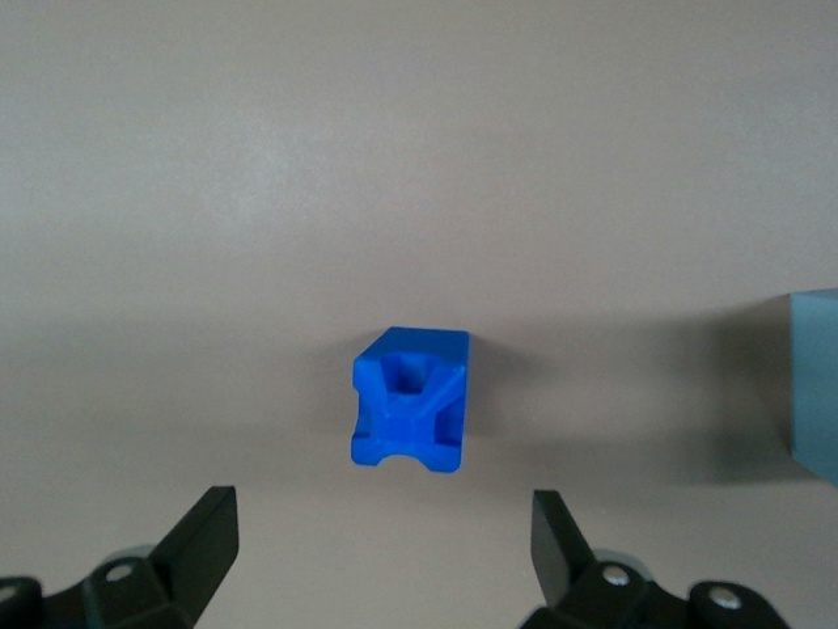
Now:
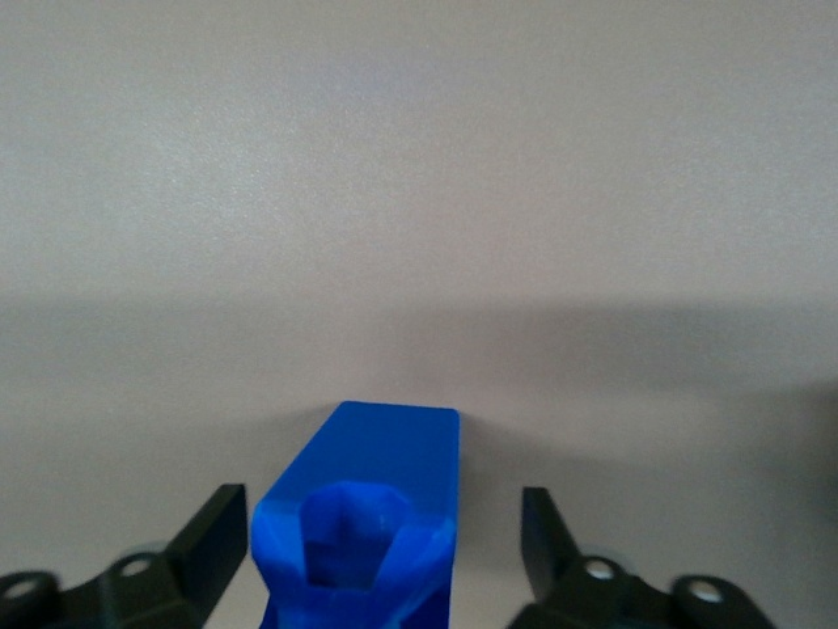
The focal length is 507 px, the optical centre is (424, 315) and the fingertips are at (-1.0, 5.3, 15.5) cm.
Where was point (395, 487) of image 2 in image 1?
[432, 354]
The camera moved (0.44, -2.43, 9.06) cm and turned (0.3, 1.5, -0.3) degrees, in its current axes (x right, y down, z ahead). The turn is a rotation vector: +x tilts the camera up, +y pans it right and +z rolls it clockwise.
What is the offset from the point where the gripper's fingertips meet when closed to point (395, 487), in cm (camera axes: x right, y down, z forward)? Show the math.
Match in image 1: (432, 354)
Lens distortion: small
Without the rotation = (432, 354) rotated by (-0.3, -1.5, 0.3) degrees = (419, 357)
Shift in y = 357 - 487 = -130 px
Pixels from centre = 357 - 315 = 42 px
Depth = (focal length * move down - pixels from centre * move ahead) / shift = (507 * (-2.43) - 42 * 9.06) / (-130) = (-1232.01 - 380.52) / (-130) = -1612.53 / (-130) = 12.4 cm
Right of the camera = (x - centre x) * depth / focal length = (395 - 424) * 12.4 / 507 = -0.7 cm
Down from the camera = (y - centre y) * depth / focal length = (487 - 315) * 12.4 / 507 = 4.2 cm
From the fingertips = (right, down, depth) - fingertips = (-0.7, 4.2, 12.4) - (-1.0, 5.3, 15.5) = (0.3, -1.1, -3.1) cm
Between the fingers? maybe
